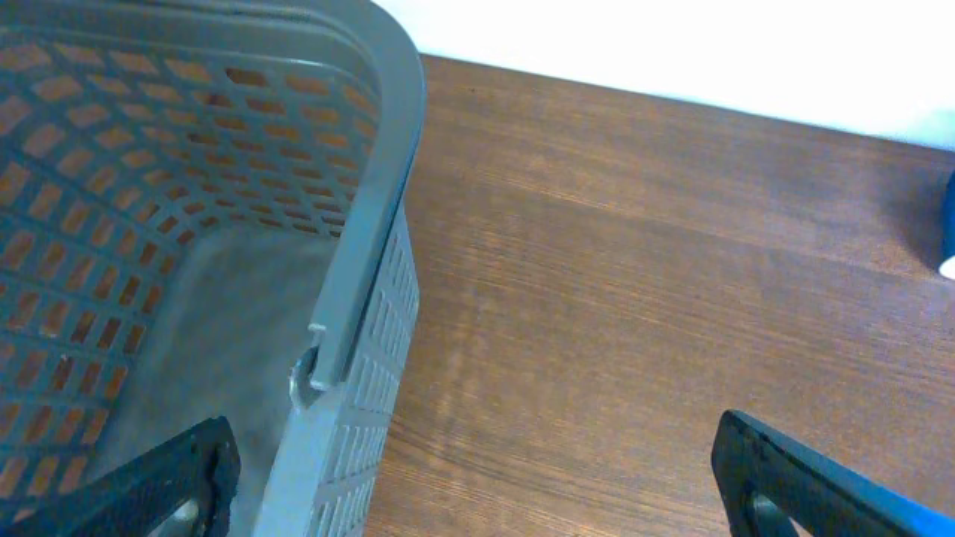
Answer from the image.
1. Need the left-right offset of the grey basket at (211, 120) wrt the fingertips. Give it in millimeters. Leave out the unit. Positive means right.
-177
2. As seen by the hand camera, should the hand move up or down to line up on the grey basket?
up
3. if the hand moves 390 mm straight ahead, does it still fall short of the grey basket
no
